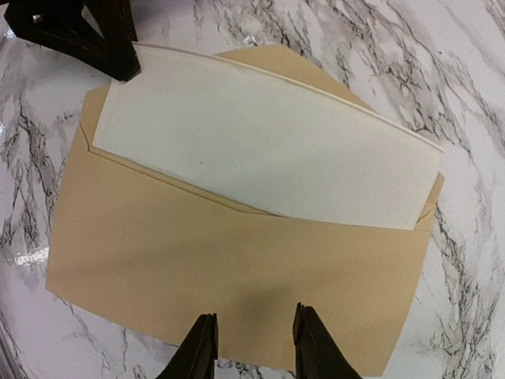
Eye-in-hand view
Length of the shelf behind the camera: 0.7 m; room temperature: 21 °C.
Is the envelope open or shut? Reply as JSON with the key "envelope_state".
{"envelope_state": "open"}
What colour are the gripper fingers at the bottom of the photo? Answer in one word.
Black
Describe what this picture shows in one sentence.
A white sheet of paper sits partly inside a tan envelope on a marble-patterned surface, with black gripper parts at the top left and bottom of the view.
need width of the thin cream-white paper letter @ (260, 150)
Roughly 65 mm
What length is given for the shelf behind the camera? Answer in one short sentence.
The shelf behind the camera is given as 0.7 m long.
